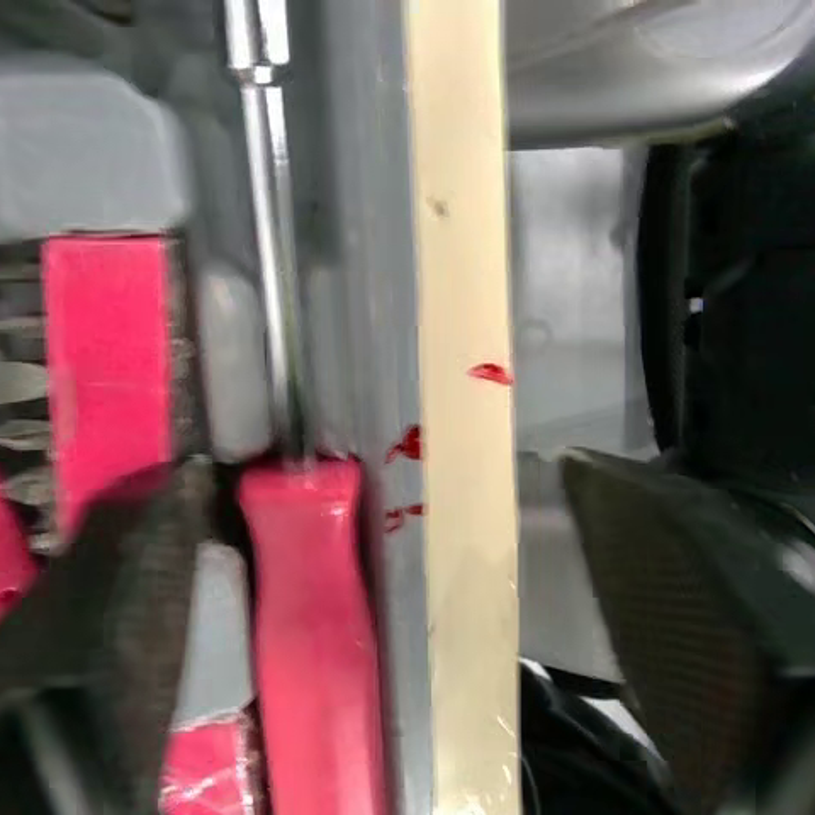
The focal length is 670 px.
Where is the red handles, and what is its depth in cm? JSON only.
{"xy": [303, 661], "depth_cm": 10.9}
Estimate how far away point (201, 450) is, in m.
0.101
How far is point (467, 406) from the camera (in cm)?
13.0
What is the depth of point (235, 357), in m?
0.100
